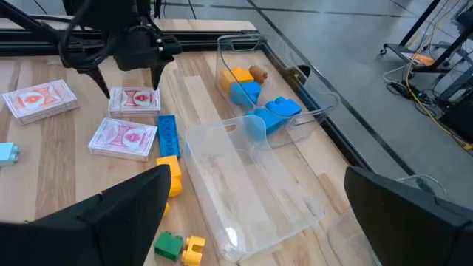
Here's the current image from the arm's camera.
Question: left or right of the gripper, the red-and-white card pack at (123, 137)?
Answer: left

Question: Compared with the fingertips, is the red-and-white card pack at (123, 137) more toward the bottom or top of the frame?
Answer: top

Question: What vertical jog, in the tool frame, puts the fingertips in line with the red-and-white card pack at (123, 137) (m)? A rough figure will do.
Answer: 0.09 meters down

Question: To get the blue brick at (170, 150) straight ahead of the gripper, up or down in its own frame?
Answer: down

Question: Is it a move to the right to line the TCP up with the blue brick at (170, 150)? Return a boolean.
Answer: false

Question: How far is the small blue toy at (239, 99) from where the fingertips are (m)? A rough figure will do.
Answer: 0.41 meters

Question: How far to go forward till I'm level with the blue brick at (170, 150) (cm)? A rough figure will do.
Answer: 28 centimeters

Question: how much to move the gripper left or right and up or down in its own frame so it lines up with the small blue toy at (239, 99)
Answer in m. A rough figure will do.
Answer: 0.01 meters left; 0.05 meters down

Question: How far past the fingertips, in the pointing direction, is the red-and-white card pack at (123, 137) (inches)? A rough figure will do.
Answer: 11 inches

